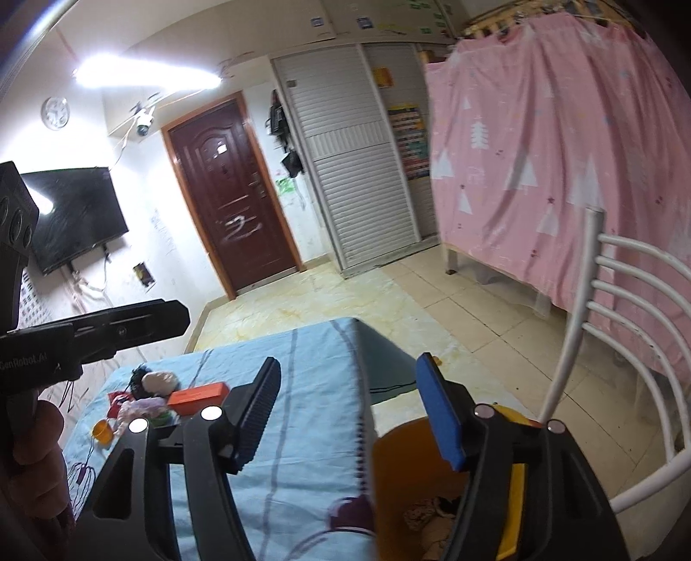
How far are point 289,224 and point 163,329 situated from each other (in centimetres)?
262.0

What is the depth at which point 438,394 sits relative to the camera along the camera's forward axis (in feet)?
0.294

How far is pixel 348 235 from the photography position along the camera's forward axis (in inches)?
84.88

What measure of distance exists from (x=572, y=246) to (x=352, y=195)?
1640 mm

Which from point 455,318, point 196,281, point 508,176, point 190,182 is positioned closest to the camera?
point 508,176

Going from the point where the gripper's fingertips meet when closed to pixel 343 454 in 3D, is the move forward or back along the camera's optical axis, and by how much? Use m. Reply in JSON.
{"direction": "forward", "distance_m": 0.061}

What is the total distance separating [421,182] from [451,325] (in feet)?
4.597

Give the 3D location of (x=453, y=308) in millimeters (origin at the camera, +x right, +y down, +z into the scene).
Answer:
(645, 84, 1519)

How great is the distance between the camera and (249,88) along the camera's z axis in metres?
1.861

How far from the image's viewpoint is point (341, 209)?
2.051 meters

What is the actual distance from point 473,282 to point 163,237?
8.859 ft

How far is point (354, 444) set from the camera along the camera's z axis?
0.199m

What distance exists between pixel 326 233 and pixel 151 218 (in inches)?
65.60

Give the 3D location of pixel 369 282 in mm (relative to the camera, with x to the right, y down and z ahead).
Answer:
(181, -96, 2111)

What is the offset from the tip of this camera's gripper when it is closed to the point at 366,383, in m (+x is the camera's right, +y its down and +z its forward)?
(0.020, 0.059, 0.144)

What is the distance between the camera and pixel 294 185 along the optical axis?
2415 millimetres

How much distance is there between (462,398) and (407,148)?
237.4cm

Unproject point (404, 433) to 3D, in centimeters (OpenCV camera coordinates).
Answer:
(7.6, 18.3, 31.1)

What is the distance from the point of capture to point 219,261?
2531 millimetres

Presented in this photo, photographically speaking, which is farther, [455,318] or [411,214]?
[411,214]

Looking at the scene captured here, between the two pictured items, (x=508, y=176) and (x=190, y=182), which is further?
(x=190, y=182)

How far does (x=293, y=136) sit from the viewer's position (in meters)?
1.720

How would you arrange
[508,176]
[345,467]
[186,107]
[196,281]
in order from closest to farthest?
[345,467], [508,176], [186,107], [196,281]

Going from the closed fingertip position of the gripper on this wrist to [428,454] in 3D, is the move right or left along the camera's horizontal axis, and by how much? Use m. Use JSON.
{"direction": "right", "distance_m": 0.125}

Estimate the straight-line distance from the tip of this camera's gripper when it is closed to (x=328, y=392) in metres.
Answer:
0.144

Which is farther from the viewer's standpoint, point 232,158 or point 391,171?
point 232,158

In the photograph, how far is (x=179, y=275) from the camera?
7.251 feet
